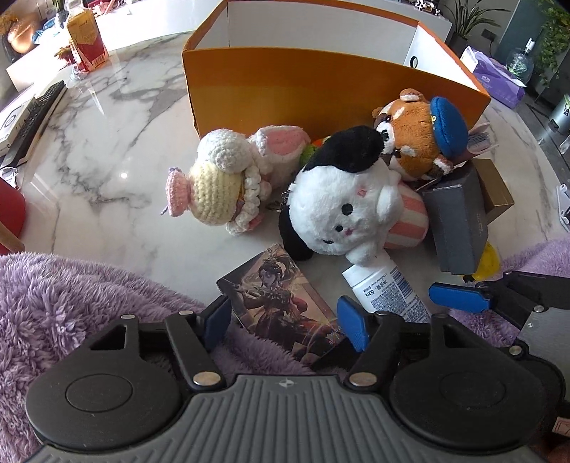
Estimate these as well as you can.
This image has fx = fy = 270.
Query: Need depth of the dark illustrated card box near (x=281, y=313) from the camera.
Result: roughly 171mm
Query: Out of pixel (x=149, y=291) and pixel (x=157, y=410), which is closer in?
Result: pixel (x=157, y=410)
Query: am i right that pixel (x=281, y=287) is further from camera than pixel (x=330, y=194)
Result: yes
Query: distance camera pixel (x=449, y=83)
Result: roughly 177mm
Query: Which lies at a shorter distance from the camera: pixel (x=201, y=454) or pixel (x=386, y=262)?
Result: pixel (x=201, y=454)
